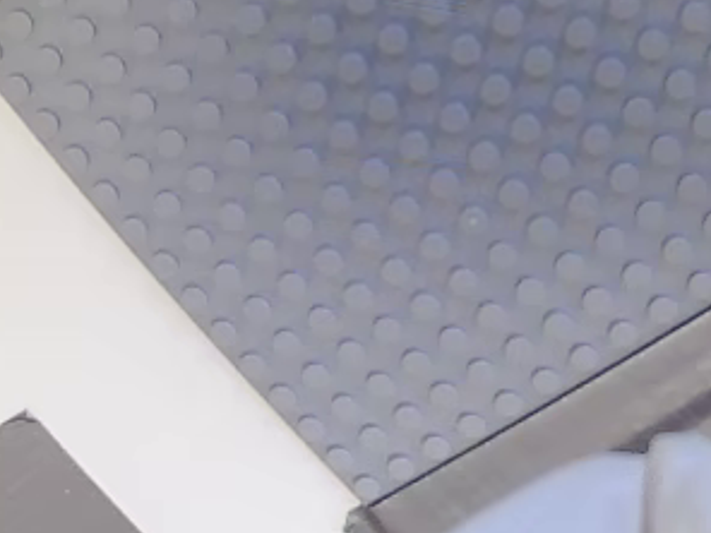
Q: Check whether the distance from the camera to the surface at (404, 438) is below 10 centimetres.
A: no
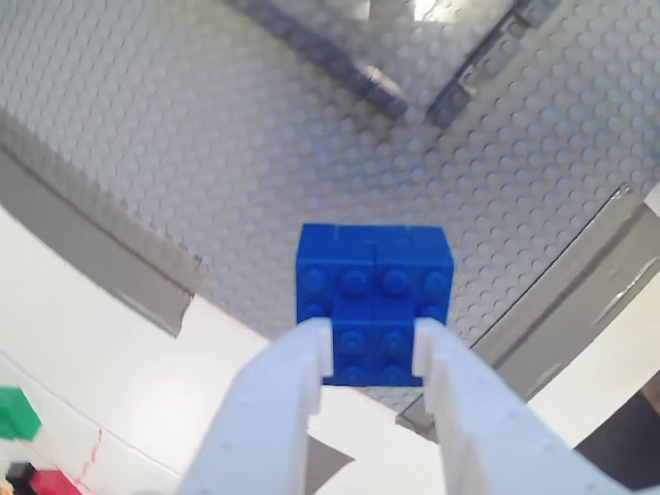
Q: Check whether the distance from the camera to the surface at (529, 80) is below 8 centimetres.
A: no
